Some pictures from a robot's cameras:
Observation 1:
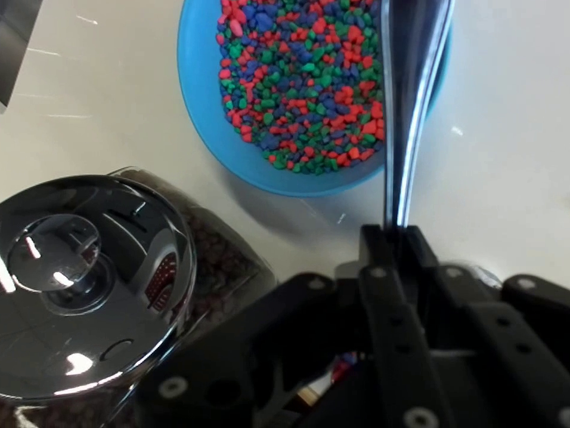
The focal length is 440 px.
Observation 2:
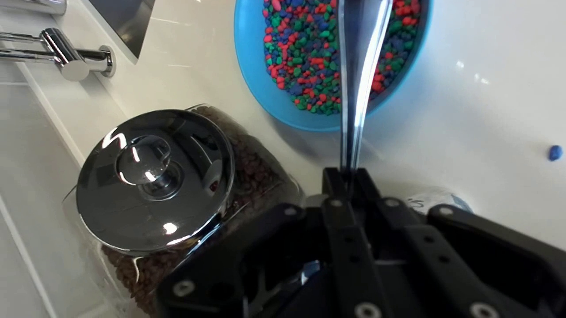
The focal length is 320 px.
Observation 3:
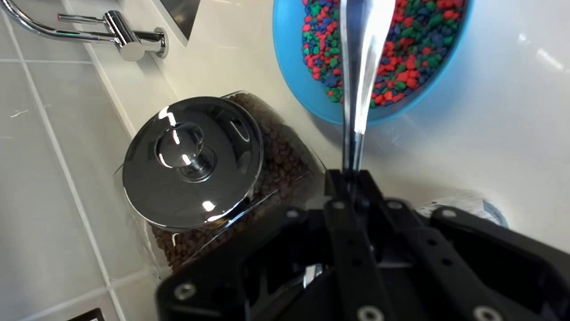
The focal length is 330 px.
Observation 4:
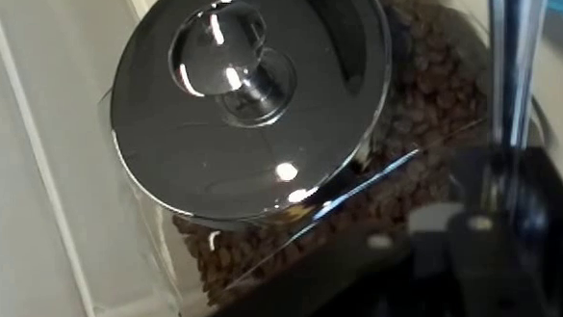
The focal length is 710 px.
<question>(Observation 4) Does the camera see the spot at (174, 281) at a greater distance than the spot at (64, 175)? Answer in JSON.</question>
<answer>{"value": false}</answer>
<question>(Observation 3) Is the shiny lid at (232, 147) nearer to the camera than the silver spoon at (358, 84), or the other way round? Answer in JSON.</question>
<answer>{"value": "silver spoon"}</answer>
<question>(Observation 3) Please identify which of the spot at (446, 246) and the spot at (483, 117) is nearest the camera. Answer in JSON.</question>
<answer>{"value": "spot at (446, 246)"}</answer>
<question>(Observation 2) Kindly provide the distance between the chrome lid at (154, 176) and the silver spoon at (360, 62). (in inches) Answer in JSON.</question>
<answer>{"value_in": 7.7}</answer>
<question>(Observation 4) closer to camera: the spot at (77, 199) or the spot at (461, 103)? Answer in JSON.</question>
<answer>{"value": "spot at (461, 103)"}</answer>
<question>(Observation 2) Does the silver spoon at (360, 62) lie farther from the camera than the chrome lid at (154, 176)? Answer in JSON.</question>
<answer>{"value": false}</answer>
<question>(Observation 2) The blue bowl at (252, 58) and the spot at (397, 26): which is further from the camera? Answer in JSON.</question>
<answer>{"value": "blue bowl at (252, 58)"}</answer>
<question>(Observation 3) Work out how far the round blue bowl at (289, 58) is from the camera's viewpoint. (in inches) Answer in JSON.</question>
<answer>{"value_in": 12.5}</answer>
